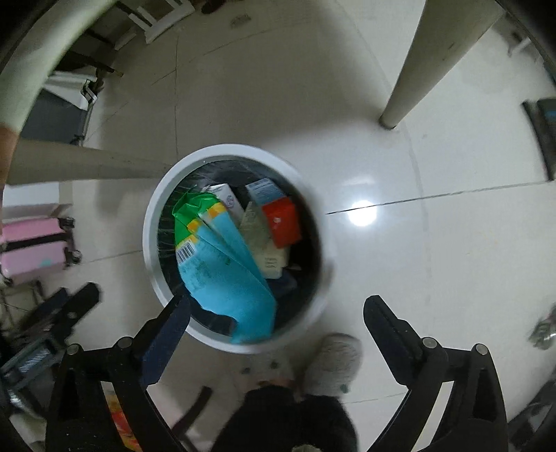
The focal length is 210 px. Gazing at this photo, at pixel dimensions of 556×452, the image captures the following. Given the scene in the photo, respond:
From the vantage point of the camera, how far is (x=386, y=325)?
0.083 meters

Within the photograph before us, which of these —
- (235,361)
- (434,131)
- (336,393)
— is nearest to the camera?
(434,131)

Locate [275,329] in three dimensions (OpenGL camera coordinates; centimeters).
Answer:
(0.0, -10.8, -23.5)

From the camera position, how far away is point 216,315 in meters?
0.287

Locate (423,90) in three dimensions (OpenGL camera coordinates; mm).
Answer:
(227, 224, -210)

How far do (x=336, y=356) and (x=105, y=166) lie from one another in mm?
624

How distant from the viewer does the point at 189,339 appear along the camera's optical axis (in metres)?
0.548

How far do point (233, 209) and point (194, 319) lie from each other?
0.161 meters

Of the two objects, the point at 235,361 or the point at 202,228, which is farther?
the point at 235,361

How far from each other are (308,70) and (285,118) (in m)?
0.150

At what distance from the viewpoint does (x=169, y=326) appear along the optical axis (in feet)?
0.292

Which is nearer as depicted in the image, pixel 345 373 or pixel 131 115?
pixel 345 373

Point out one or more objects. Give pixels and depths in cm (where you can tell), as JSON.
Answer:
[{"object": "pink suitcase", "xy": [35, 243]}, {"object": "red box", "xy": [281, 222], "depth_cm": 21.5}, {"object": "round white trash bin", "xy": [152, 239], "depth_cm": 25.4}]

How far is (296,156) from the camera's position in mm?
432

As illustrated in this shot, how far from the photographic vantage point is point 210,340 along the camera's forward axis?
0.243 meters

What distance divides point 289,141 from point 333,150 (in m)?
0.097

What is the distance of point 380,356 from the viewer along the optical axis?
0.439 m

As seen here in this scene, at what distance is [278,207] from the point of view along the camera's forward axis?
0.214 meters
